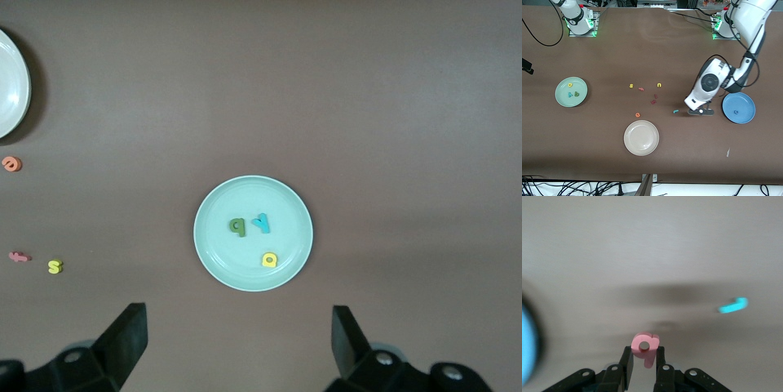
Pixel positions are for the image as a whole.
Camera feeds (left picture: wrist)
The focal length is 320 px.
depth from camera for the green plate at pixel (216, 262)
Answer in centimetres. approx. 55.2 centimetres
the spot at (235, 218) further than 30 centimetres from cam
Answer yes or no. yes
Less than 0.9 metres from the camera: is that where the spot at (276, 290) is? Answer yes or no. yes
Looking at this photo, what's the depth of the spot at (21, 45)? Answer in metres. approx. 0.521 metres
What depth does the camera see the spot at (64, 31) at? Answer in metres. approx. 0.516 metres
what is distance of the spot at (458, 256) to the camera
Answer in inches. approx. 21.4 inches
